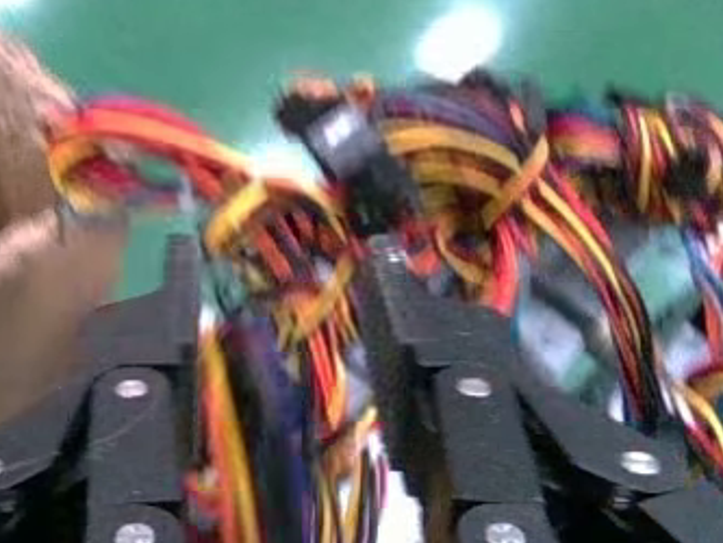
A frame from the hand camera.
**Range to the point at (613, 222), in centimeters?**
It's roughly 35.6 cm from the lens.

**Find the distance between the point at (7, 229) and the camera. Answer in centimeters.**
The point at (7, 229) sits about 43.7 cm away.

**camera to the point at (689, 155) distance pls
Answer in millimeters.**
That's 336 mm.

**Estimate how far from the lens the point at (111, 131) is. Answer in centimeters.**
Around 28.8 cm.

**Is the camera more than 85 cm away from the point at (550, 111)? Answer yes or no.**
No.

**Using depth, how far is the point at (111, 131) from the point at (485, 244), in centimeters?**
Looks like 13.1 cm.

